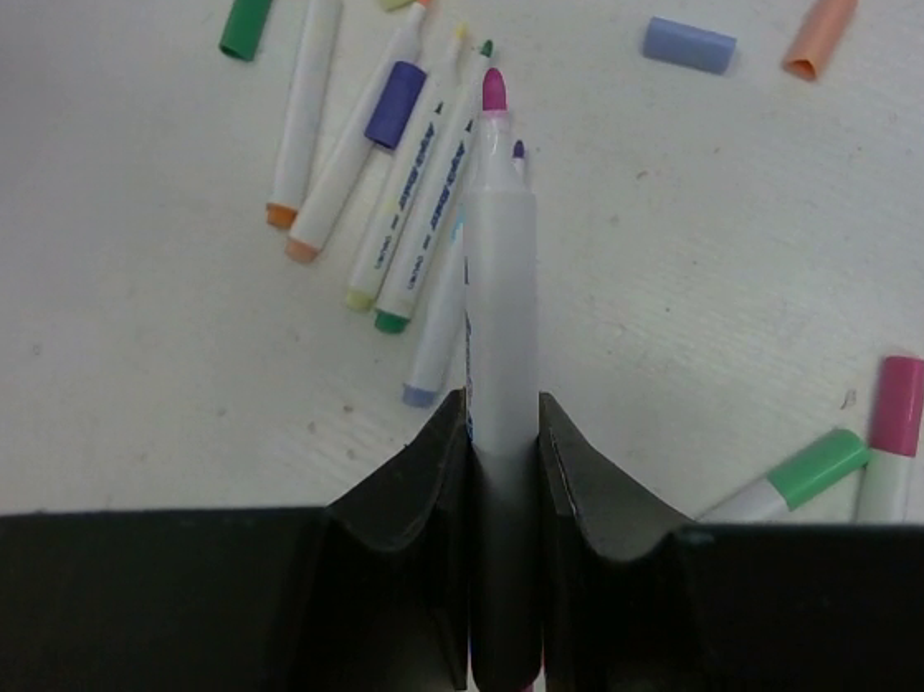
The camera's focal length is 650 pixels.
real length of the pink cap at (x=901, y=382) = 3.0 cm
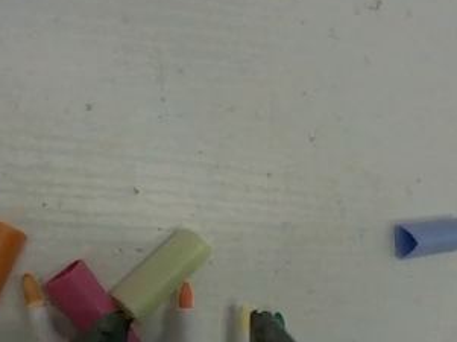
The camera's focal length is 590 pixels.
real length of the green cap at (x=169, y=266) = 3.1 cm
